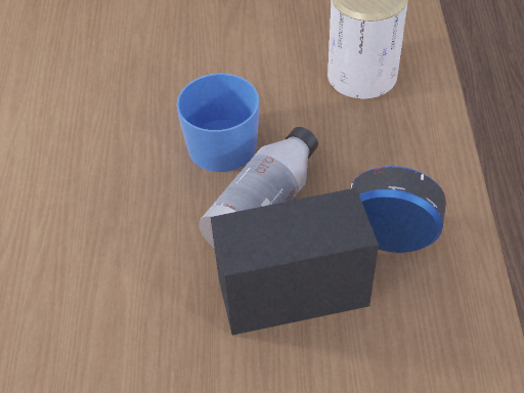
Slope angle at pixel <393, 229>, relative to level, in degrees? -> 90
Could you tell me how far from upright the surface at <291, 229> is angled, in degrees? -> 90
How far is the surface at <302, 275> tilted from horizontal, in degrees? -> 90
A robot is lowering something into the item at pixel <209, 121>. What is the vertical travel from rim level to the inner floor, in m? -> 0.058
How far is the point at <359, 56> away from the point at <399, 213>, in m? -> 0.200
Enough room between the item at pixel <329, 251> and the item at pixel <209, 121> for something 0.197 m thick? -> No
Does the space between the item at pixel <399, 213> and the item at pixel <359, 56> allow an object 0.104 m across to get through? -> Yes
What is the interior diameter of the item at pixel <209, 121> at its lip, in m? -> 0.075
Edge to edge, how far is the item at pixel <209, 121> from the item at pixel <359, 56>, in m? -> 0.100
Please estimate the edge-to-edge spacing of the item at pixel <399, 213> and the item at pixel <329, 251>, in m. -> 0.005
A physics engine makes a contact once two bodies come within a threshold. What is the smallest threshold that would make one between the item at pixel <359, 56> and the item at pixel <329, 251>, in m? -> 0.195
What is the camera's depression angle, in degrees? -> 51
